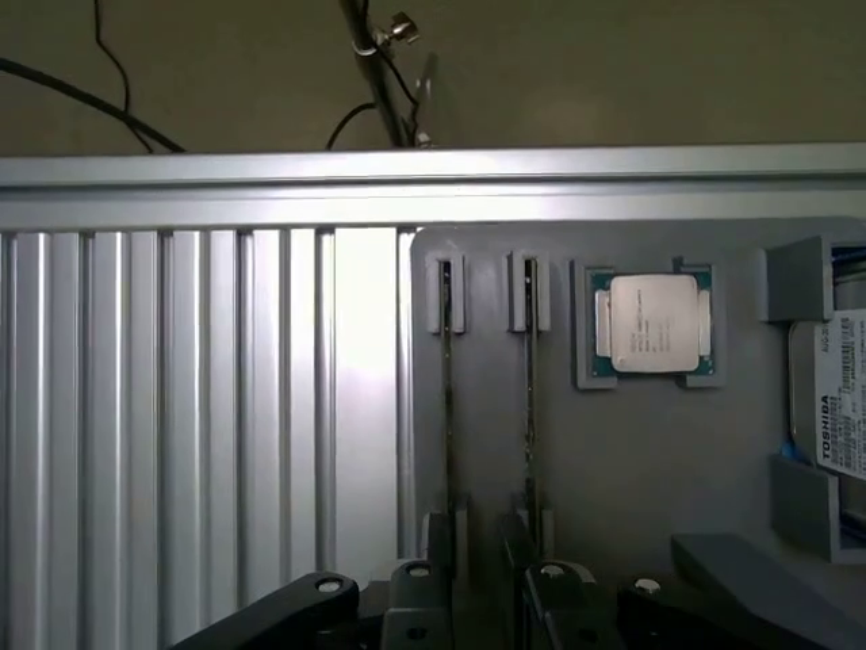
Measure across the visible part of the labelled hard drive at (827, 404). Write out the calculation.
True span ≈ 5.8 cm
Endpoints: (827, 321), (827, 469)
Span in the image = 469 − 321 = 148 px
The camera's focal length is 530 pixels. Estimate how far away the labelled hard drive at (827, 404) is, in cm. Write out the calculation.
Distance from the camera = focal length × true span ÷ span in the image = 530 × 5.8 ÷ 148 = 20.8 cm
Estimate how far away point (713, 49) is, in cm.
106.4
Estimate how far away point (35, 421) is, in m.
0.26
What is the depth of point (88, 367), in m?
0.26
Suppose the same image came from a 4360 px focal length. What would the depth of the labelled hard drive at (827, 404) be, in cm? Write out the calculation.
Distance from the camera = focal length × true span ÷ span in the image = 4360 × 5.8 ÷ 148 = 170.9 cm
